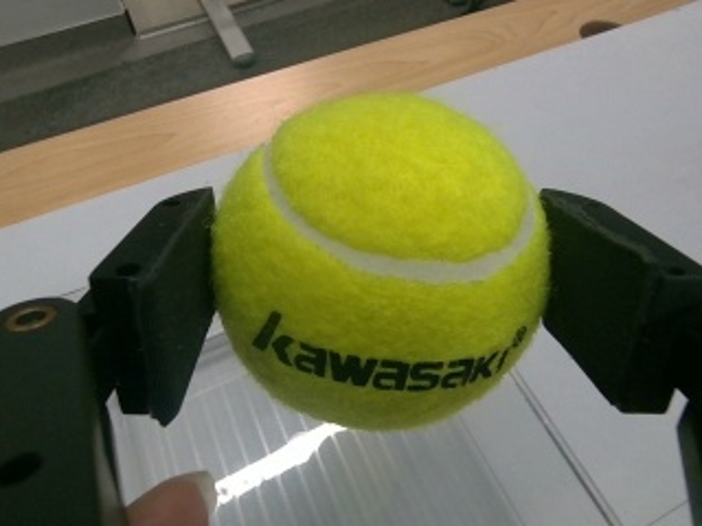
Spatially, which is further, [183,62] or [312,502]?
[183,62]

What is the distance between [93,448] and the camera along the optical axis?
2.10 inches

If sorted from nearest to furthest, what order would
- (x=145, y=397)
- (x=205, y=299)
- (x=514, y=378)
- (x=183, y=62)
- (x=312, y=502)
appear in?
1. (x=145, y=397)
2. (x=205, y=299)
3. (x=312, y=502)
4. (x=514, y=378)
5. (x=183, y=62)

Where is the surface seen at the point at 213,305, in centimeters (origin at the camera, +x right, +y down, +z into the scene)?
(-3.1, 1.0, 10.6)

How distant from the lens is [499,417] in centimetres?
23.5

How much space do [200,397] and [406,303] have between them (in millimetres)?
190

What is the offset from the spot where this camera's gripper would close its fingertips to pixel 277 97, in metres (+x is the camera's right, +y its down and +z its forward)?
(-0.066, -0.136, 0.295)

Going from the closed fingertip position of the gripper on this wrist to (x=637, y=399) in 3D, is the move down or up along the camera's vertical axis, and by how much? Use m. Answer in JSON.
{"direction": "down", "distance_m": 0.029}

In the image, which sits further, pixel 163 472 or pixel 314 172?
pixel 163 472

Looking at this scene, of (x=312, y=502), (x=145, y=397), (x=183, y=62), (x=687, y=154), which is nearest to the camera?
(x=145, y=397)

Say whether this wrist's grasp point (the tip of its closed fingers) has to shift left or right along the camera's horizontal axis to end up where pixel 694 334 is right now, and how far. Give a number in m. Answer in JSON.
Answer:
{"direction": "right", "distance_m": 0.053}

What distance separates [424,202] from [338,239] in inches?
0.64

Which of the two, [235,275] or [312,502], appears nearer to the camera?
[235,275]

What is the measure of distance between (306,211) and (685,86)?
0.423 meters

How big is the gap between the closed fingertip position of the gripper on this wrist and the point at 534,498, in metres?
0.174

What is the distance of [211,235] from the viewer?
0.337 ft

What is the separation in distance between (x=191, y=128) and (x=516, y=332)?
355 mm

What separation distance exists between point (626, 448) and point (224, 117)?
0.354 m

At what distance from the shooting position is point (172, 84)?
1.478m

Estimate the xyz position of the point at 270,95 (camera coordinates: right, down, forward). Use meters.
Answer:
(-0.068, -0.143, 0.405)

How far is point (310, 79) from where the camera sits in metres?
0.416

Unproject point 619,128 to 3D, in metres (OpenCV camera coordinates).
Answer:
(0.198, -0.100, 0.352)

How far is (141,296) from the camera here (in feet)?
0.243

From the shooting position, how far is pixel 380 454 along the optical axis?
22.5 cm

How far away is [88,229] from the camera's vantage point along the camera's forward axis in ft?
0.983

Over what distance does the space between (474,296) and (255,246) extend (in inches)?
1.59

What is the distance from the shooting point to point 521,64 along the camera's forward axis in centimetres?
39.3
